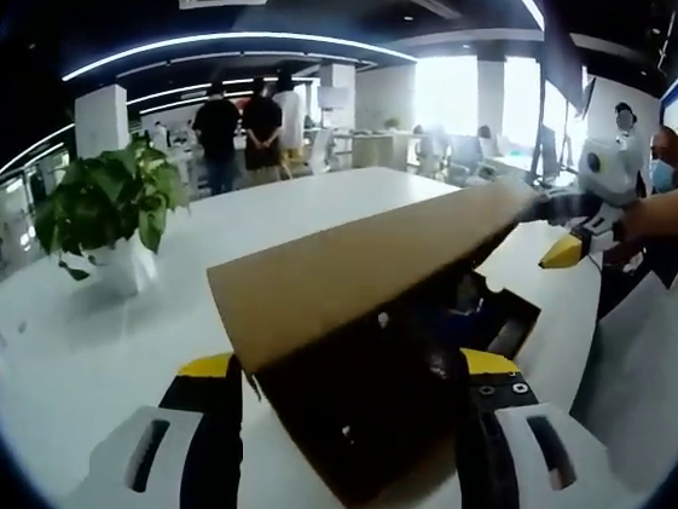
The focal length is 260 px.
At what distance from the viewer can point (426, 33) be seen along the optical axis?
3.10m

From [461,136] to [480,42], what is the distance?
2.43 meters

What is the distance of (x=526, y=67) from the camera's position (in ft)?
8.89

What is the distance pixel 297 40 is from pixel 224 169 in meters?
3.41

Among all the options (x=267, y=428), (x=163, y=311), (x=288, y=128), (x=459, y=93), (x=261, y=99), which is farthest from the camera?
(x=459, y=93)

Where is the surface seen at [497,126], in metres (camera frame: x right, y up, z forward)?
(2.997, 2.406, 3.714)

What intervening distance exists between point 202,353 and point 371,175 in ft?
3.44

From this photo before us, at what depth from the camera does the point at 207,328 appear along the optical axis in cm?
35.2

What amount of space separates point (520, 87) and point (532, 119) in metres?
0.65

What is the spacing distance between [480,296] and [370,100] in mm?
6652

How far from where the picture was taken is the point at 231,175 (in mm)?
2600

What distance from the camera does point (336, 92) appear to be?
133.05 inches

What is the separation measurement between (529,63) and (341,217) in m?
5.12

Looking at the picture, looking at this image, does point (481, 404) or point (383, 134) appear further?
point (383, 134)

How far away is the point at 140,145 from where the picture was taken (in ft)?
1.12

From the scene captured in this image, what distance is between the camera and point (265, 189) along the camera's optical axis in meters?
1.01

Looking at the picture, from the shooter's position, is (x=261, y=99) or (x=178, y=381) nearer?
(x=178, y=381)

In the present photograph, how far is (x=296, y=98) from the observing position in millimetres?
2533

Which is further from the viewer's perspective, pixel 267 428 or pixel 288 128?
pixel 288 128

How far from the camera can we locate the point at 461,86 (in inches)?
154.99

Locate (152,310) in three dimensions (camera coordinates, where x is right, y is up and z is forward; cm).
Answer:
(-34.5, -10.7, 37.3)

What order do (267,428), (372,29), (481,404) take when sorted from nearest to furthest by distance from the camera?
1. (481,404)
2. (267,428)
3. (372,29)

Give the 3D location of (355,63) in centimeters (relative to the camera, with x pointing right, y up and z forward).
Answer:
(37.6, 474.2, 506.2)
